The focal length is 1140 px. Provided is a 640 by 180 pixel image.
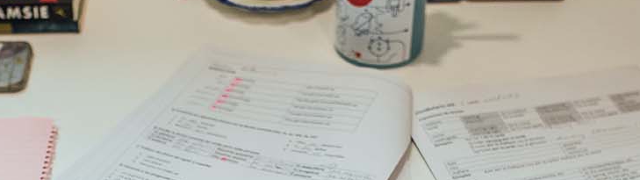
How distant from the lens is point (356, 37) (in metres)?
1.00

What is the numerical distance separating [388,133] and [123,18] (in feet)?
1.03

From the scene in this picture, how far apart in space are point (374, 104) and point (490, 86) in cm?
11

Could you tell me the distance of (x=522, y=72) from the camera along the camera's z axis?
3.38 feet

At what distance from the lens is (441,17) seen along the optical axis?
1.10 metres

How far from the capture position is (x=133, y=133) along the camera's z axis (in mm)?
928

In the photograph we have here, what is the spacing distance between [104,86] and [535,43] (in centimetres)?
40

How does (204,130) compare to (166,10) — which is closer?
(204,130)

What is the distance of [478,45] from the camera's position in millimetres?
1067

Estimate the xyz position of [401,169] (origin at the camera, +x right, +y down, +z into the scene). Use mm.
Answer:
(63, 62, 907)

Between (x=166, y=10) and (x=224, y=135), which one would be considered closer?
(x=224, y=135)

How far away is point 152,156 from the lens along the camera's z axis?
90cm

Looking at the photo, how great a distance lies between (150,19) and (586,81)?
406 millimetres

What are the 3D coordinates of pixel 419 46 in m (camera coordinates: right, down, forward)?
(0.09, -0.04, 1.03)

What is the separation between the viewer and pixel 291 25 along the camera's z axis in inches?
42.9

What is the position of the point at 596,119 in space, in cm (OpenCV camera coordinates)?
(23, 2, 96)

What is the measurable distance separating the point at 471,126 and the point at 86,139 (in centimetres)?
32

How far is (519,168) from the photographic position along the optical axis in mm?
907

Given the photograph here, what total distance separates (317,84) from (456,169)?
154 mm

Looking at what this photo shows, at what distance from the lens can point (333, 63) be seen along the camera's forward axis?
3.38ft
